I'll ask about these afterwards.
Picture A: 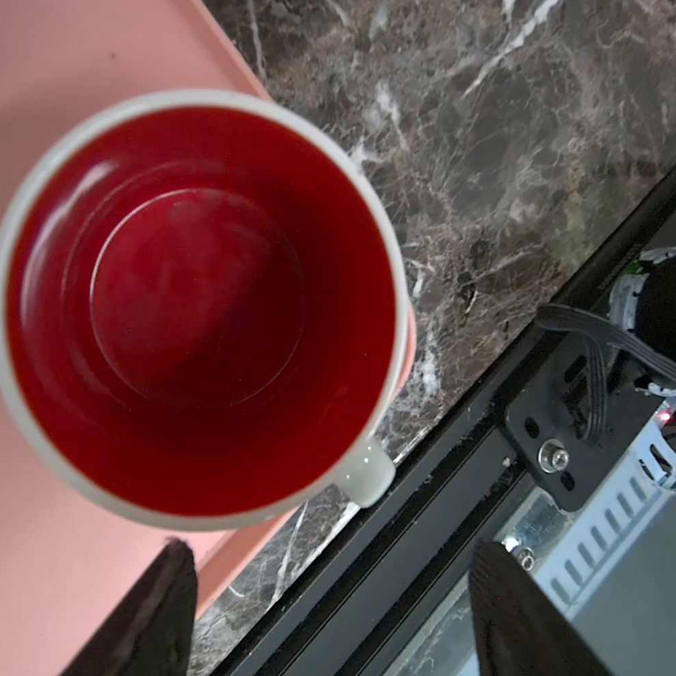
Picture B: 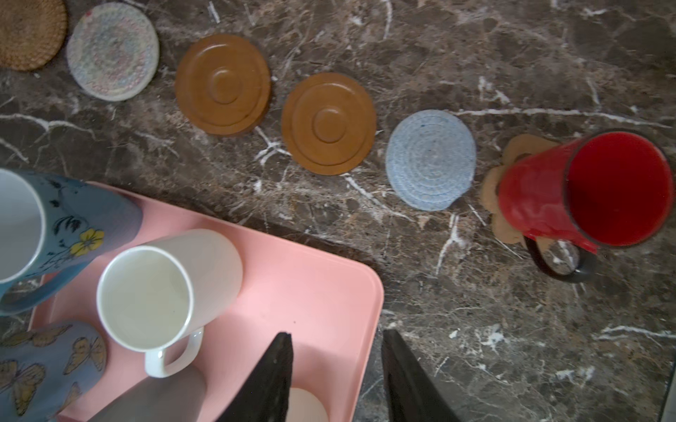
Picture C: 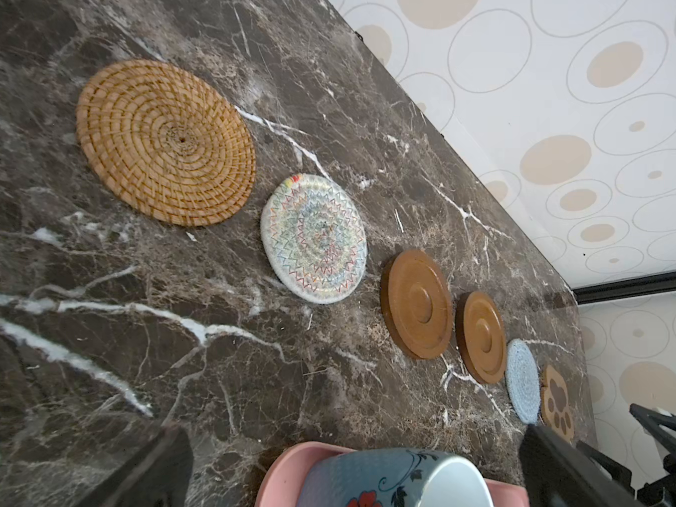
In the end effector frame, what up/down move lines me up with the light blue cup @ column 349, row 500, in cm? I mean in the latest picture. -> down: 10.1
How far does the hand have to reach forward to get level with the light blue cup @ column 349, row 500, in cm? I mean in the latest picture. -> 4.4
